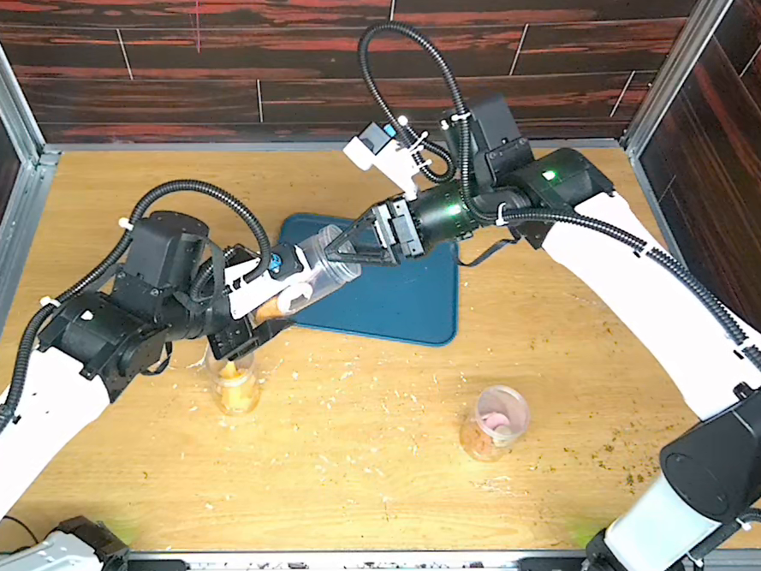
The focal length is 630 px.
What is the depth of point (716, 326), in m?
0.46
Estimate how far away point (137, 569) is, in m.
0.76
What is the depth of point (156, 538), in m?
0.80
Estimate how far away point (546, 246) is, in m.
0.54
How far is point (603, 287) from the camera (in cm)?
51.2
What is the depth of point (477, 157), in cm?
60.2
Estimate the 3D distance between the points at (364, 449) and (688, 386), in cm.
48.6
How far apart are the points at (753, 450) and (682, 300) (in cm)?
10.7
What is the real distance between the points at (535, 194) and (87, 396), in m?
0.40
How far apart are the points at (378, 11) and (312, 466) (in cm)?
69.4
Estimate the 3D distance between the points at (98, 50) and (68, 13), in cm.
8.2
